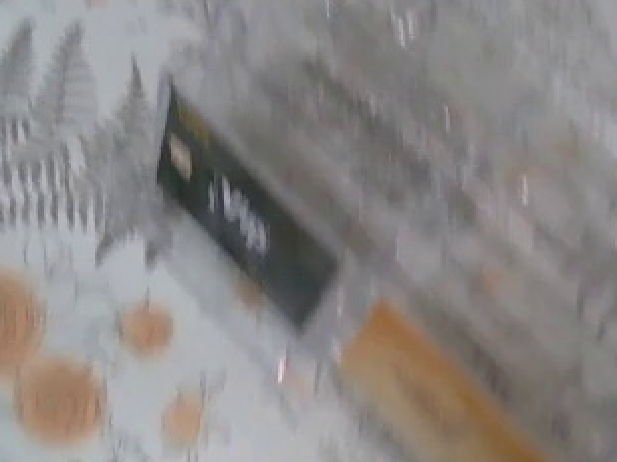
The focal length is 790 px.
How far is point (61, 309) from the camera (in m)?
0.288
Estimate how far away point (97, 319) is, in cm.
28.9
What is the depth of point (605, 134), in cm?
36.8
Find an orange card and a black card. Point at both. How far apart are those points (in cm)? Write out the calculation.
Orange card: pixel (452, 416), depth ≈ 26.0 cm
Black card: pixel (242, 212), depth ≈ 27.9 cm
Difference across the image ≈ 10.0 cm
Depth difference = 27.9 − 26.0 = 1.9 cm
Distance = √(difference across the image² + depth difference²) = √(10.0² + 1.9²) = 10.2 cm
